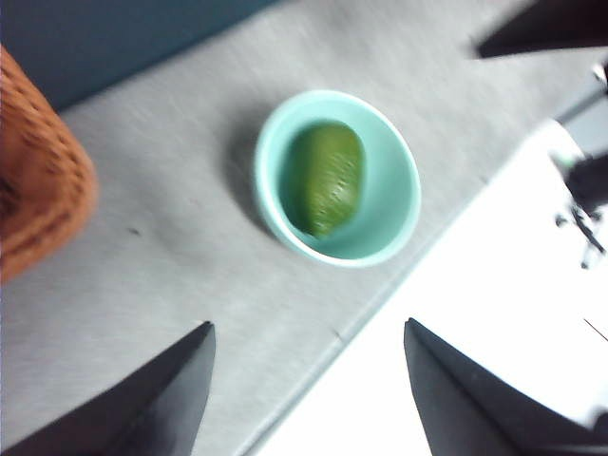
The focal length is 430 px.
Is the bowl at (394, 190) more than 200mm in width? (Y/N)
N.

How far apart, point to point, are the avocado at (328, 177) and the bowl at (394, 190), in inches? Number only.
2.4

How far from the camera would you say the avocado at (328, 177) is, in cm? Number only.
29.2

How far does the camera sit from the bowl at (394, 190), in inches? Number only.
12.7

